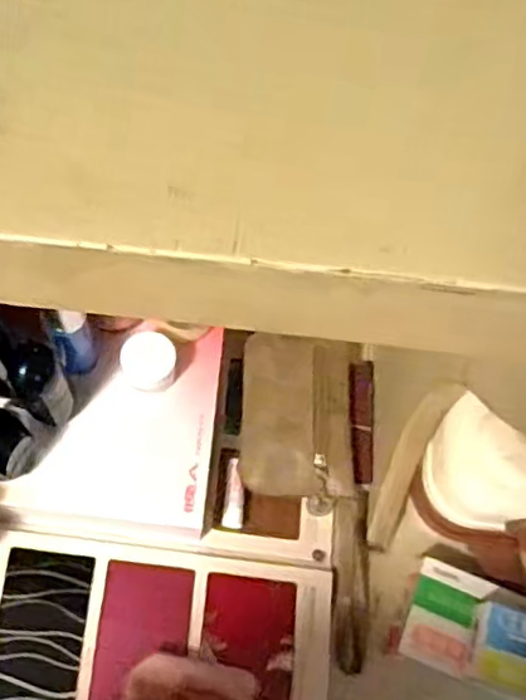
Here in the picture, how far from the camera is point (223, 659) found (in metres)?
0.62

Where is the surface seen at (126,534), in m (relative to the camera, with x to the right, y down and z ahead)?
(-0.130, 0.178, 0.650)

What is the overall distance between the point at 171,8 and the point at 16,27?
37mm

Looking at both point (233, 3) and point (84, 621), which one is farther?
point (84, 621)

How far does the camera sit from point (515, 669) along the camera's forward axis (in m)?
0.59

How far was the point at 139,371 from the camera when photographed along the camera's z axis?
636mm

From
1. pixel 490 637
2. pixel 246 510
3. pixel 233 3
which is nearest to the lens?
pixel 233 3

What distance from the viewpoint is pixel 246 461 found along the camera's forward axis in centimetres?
68.7

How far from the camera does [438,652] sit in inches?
24.61

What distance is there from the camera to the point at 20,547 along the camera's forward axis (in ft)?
2.08

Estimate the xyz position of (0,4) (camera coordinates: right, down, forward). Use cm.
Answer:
(-6.3, -8.1, 17.1)

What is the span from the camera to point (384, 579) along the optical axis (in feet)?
2.24

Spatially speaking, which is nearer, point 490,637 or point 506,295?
point 506,295

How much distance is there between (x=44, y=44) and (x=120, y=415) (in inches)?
19.85

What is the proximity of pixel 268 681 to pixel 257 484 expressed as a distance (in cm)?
17.8

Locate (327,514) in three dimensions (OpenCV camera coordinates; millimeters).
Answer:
(60, 164, 696)

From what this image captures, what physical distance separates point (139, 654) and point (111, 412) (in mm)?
221

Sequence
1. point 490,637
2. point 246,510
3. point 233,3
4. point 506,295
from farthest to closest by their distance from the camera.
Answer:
1. point 246,510
2. point 490,637
3. point 233,3
4. point 506,295

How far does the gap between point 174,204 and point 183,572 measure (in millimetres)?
552

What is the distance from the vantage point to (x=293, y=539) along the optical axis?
68.1cm

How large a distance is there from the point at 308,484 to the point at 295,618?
0.12m

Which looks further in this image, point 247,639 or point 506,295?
point 247,639

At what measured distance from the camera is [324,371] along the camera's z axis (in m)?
0.71
